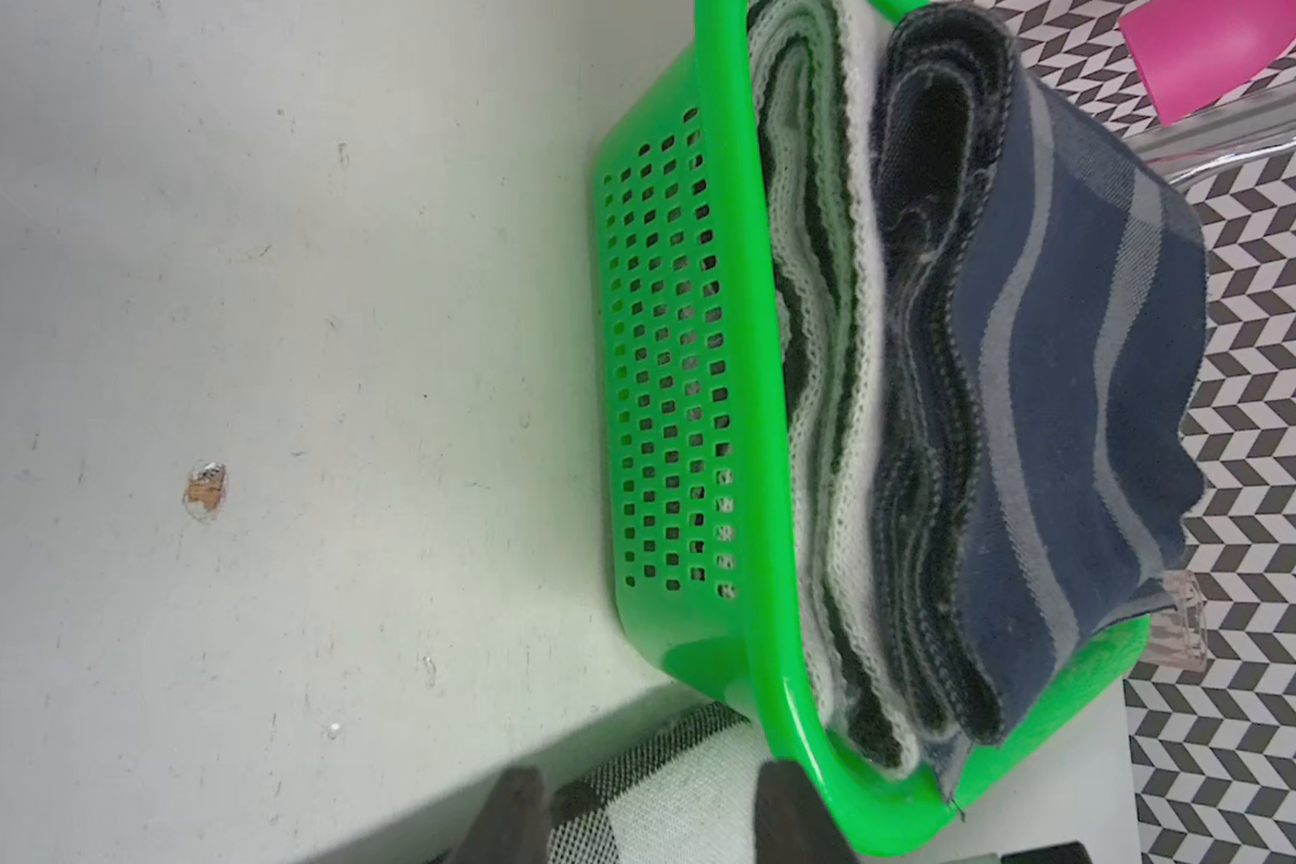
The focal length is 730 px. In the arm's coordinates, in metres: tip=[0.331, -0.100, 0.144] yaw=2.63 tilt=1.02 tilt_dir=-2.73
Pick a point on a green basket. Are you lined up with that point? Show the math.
Green basket: at (695, 387)
Where the gripper would land if lowered vertically: (233, 665)
Gap right in the picture ~ 0.095 m
Gap up in the picture ~ 0.068 m
Picture right, in the arm's axes = (cos(yaw), sin(yaw)) = (cos(2.63), sin(2.63)) = (-0.872, 0.490)
Picture up, in the arm's axes = (-sin(yaw), cos(yaw)) = (-0.490, -0.872)
Move = gap right * picture right + gap up * picture up = 0.095 * (-0.872, 0.490) + 0.068 * (-0.490, -0.872) = (-0.116, -0.013) m
New position = tip + move = (0.331, -0.100) + (-0.116, -0.013) = (0.215, -0.113) m
Distance to move = sqrt((-0.116)**2 + (-0.013)**2) = 0.117 m
Lined up (within 0.02 m)? 0.117 >= 0.02, so no
